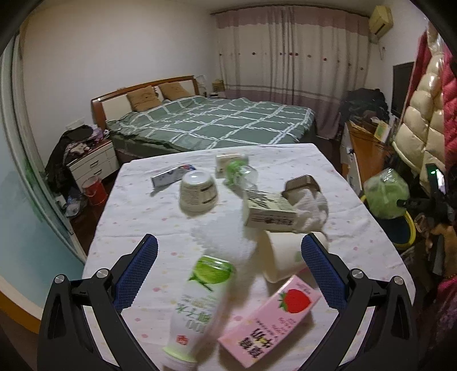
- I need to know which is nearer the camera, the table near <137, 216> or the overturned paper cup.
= overturned paper cup
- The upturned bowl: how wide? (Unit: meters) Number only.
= 0.079
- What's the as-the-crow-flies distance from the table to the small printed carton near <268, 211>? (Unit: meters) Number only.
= 0.267
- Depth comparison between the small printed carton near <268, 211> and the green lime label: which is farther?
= small printed carton
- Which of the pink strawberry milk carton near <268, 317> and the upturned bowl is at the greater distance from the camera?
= upturned bowl
